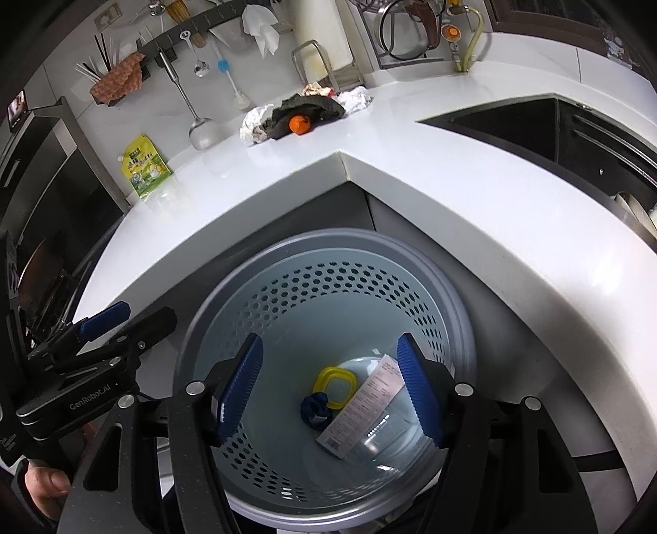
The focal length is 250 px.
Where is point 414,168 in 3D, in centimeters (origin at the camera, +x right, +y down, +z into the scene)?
(6.1, -8.1, 16.2)

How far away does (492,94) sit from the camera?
0.860ft

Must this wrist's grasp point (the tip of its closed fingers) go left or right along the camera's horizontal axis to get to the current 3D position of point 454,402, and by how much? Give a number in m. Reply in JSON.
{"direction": "right", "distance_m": 0.040}

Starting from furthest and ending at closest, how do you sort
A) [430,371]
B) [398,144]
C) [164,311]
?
1. [398,144]
2. [164,311]
3. [430,371]

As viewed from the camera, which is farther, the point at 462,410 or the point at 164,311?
the point at 164,311

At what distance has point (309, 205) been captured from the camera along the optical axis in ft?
0.853

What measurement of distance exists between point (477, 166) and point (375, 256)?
125 mm

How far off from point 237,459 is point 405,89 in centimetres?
61.8

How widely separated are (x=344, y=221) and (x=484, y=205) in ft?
0.638

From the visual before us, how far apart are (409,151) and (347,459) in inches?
16.08

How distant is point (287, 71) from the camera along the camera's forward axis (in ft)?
1.844

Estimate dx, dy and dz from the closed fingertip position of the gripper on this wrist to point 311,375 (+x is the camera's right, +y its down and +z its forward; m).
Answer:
(-0.031, 0.121, 0.268)

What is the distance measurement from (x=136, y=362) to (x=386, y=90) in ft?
1.868

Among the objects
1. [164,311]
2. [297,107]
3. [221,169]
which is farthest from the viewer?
[221,169]

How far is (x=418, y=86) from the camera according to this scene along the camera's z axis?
37.9 centimetres

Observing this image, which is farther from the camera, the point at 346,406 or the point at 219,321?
the point at 346,406

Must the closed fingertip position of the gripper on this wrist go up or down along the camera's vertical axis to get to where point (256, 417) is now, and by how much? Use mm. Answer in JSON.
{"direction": "down", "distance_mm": 139}

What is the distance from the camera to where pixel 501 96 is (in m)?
0.250

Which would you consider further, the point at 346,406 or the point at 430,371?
the point at 346,406

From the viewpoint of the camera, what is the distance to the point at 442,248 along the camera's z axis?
0.602ft

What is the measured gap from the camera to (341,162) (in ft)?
0.768

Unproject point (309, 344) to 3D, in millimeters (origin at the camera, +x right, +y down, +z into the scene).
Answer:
(-31, 96, 369)

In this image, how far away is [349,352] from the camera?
401 mm

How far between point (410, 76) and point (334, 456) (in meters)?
0.820

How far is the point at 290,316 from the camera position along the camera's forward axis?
1.079 ft

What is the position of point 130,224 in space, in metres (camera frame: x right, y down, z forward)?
(-0.449, -0.126, 0.426)

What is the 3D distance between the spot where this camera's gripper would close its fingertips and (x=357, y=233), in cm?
13.5
